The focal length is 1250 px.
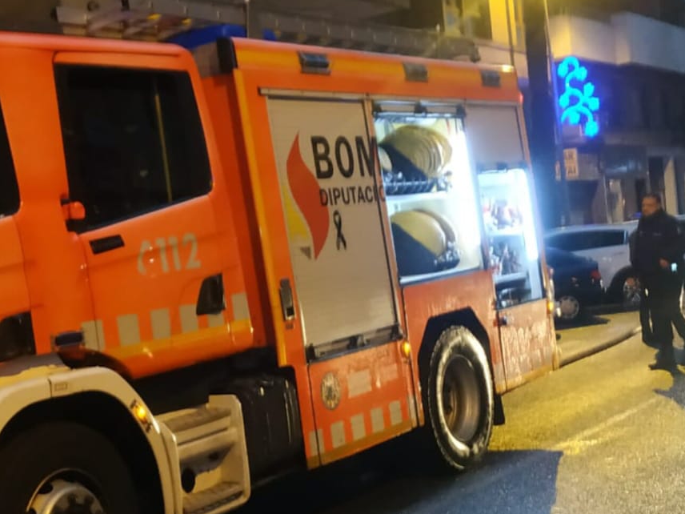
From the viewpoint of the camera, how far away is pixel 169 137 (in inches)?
245

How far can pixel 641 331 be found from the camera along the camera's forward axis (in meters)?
14.4

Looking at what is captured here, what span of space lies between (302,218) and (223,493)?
5.42 ft

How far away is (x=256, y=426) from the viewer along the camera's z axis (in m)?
6.39

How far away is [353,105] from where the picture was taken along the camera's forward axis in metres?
7.69

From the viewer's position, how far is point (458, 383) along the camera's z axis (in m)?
8.68

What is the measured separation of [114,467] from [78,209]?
116 centimetres

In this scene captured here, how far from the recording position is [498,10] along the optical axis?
32143 millimetres

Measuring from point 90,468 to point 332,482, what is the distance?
3.52 meters

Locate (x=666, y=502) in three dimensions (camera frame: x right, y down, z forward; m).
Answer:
(1.77, 1.35, 7.19)

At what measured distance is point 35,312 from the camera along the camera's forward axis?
5189 mm

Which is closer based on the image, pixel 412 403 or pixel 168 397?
pixel 168 397

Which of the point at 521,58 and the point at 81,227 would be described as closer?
the point at 81,227

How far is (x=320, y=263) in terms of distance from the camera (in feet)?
23.4

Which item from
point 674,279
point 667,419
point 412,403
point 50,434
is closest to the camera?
point 50,434

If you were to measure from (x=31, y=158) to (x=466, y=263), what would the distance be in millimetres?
4226

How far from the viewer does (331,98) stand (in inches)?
294

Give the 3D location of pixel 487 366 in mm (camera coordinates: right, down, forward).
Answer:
(1004, 764, 8985)

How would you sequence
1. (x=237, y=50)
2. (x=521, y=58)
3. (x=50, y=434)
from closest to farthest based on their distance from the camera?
1. (x=50, y=434)
2. (x=237, y=50)
3. (x=521, y=58)

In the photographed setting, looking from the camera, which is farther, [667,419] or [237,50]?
[667,419]

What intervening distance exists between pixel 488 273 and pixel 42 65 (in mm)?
4470

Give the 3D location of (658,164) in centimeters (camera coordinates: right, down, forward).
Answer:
(1067, -317, 4414)

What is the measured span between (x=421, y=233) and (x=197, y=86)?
2404 mm
